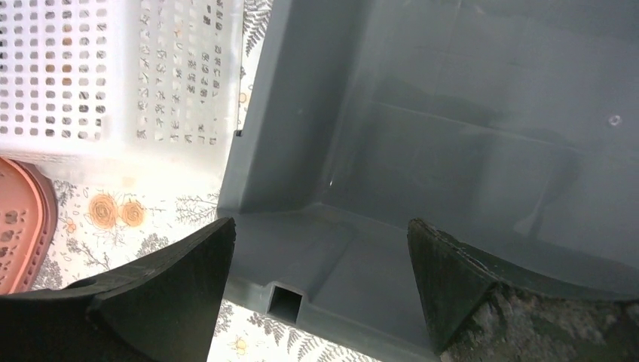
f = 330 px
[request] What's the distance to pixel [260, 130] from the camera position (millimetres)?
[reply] From where the picture was taken, pixel [260, 130] is about 205 mm away.
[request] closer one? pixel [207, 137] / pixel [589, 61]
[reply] Of pixel [207, 137] and pixel [589, 61], the lower depth value goes to pixel [589, 61].
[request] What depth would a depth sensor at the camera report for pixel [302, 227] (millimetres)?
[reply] The distance from the camera to pixel [302, 227] is 230 mm.
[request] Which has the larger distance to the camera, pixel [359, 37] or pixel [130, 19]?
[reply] Between pixel [359, 37] and pixel [130, 19], the one lying at greater depth is pixel [359, 37].
